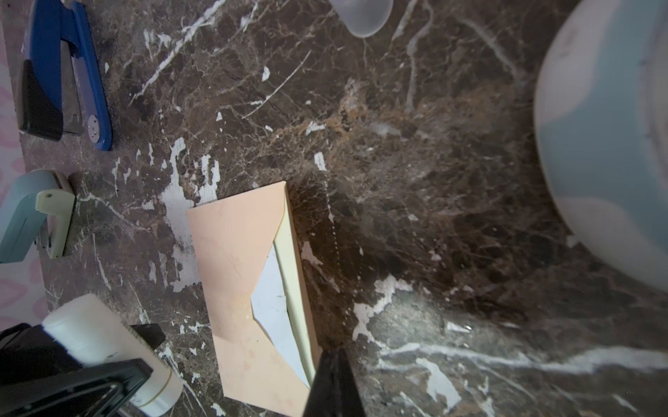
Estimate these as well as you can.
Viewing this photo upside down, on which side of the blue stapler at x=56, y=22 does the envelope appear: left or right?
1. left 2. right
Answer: 1.
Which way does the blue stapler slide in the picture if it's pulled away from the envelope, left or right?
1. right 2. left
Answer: 2.
